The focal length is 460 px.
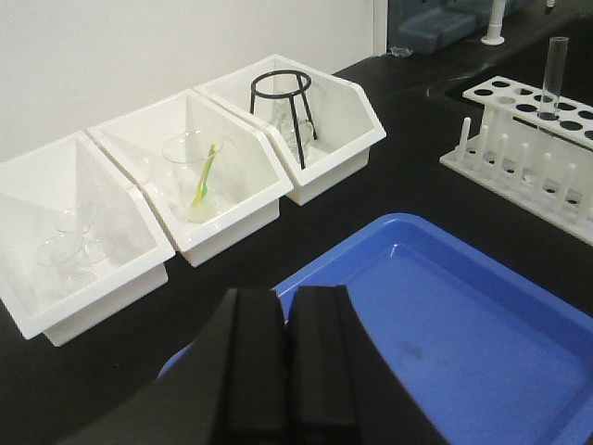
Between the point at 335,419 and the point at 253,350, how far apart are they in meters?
0.024

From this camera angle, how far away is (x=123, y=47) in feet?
2.134

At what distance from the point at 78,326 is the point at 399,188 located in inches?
16.43

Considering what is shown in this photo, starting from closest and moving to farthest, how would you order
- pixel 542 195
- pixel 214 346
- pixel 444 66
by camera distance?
1. pixel 214 346
2. pixel 542 195
3. pixel 444 66

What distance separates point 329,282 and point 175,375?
41.9cm

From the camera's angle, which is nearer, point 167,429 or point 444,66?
point 167,429

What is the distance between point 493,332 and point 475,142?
31.4 cm

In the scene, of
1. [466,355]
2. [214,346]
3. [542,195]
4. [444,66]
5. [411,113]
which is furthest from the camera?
[444,66]

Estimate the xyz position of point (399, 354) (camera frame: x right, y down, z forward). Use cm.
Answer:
(10.0, 14.1, 42.7)

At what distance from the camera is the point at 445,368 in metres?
0.411

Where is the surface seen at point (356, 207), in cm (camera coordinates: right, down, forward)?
(8.5, 0.7, 59.4)

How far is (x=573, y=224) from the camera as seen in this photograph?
525 mm

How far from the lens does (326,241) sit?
549mm

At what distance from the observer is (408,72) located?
34.71 inches

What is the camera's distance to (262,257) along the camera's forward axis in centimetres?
53.9

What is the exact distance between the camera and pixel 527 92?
0.597 metres

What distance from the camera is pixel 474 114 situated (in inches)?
29.26

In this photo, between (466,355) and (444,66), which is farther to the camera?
(444,66)

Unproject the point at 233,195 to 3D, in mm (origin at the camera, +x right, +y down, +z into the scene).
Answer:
(-77, -9, 617)

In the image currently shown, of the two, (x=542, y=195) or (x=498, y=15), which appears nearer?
(x=542, y=195)

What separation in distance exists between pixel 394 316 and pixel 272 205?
0.657 ft

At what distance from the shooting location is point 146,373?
17.27 inches

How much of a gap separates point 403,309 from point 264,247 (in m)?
0.176
